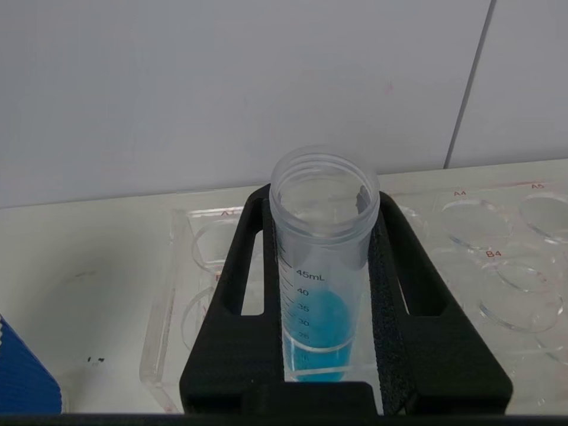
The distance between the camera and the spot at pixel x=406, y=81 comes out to 25.9 centimetres.
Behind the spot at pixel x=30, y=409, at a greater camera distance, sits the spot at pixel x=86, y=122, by 8.6 centimetres.
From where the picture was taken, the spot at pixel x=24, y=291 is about 26.5 centimetres away.
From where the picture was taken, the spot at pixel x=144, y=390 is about 21.4 centimetres away.
